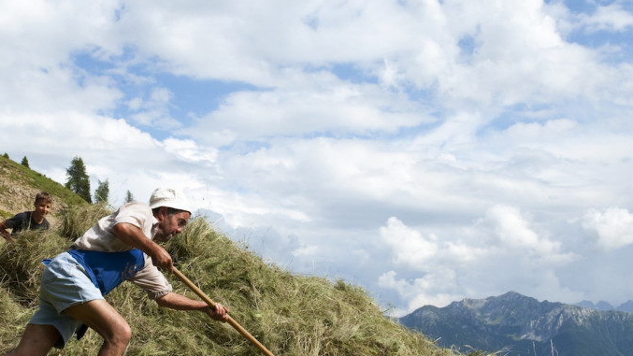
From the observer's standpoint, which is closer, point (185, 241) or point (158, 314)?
point (158, 314)

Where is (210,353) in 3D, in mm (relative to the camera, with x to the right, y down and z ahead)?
(-879, 1462, 4798)

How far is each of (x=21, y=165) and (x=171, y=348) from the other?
1595 inches

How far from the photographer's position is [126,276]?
382 cm

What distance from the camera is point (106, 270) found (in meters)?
3.63

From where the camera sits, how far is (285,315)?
5679mm

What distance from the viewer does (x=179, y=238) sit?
20.7ft

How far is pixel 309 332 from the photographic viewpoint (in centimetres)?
545

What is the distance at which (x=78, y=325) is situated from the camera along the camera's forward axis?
3702 mm

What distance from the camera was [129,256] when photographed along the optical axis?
3.75 m

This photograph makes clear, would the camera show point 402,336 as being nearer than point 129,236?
No

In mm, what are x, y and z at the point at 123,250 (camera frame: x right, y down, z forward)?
(-1238, 469, 3677)

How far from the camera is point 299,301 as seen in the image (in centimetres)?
603

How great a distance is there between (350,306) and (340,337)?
1121 mm

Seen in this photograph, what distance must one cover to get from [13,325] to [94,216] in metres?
2.65

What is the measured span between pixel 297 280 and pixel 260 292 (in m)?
0.86

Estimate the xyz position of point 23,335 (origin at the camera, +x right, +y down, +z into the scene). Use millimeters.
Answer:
(-1832, 991, 3468)

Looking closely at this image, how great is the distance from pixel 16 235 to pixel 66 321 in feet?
9.95

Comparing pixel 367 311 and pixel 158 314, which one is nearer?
pixel 158 314

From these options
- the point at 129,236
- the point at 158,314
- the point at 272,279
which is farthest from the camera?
the point at 272,279

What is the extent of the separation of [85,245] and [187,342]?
5.12 feet

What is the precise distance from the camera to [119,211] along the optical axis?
3593mm

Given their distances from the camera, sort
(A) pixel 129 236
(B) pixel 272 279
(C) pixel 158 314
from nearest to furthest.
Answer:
(A) pixel 129 236, (C) pixel 158 314, (B) pixel 272 279
